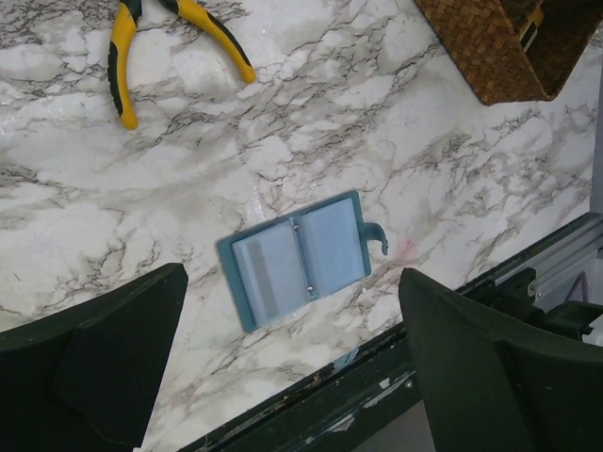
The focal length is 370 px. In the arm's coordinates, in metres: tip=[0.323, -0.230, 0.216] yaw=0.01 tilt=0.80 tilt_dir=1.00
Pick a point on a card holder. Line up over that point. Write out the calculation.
Card holder: pixel (294, 259)
Spot straight below the gripper: (184, 206)
Offset right in the picture ~ 0.099 m
Offset up in the picture ~ -0.061 m
Picture right, in the arm's axes = (cos(yaw), sin(yaw)) = (cos(0.01), sin(0.01)) = (1.000, 0.010)
Picture up, in the arm's axes = (-sin(yaw), cos(yaw)) = (-0.010, 1.000)
Move = offset right * picture right + offset up * picture up = 0.099 * (1.000, 0.010) + (-0.061) * (-0.010, 1.000) = (0.100, -0.060) m
Goal = tip + move = (0.323, -0.230) + (0.100, -0.060) = (0.423, -0.290) m
Length of the move = sqrt(0.100**2 + (-0.060)**2) = 0.117 m
Lined up before the move (within 0.02 m)? 0.117 >= 0.02, so no
